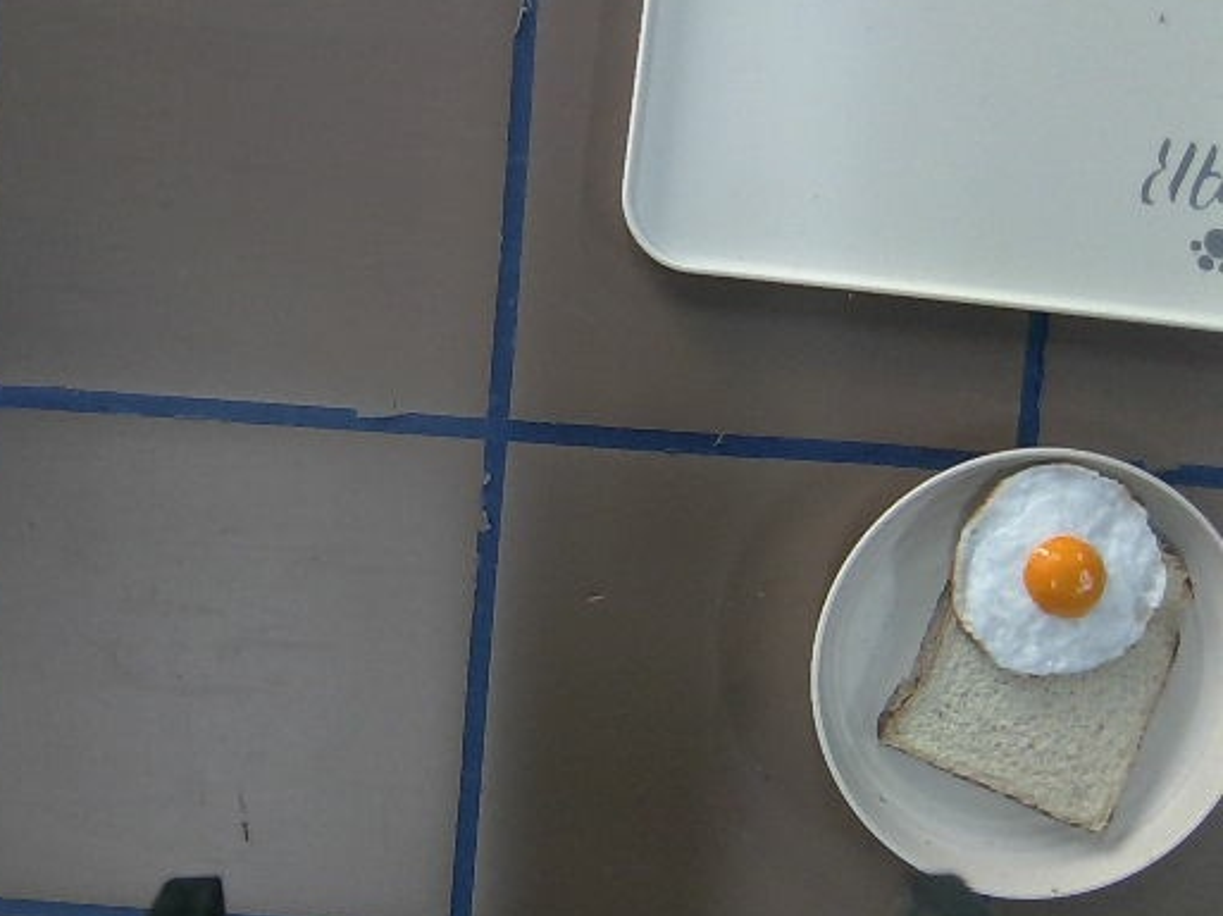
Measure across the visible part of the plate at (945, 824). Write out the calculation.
Physical size ≈ 19.7 cm
Edge pixels: (1016, 452), (1016, 895)
Size in pixels = 895 - 452 = 443 px
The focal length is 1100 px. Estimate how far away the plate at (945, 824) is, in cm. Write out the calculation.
Depth = focal length * physical size / size in pixels = 1100 * 19.7 / 443 = 48.9 cm
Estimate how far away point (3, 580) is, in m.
0.510
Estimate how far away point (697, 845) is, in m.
0.514
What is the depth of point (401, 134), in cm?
49.6
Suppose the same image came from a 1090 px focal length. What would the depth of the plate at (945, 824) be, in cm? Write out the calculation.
Depth = focal length * physical size / size in pixels = 1090 * 19.7 / 443 = 48.5 cm
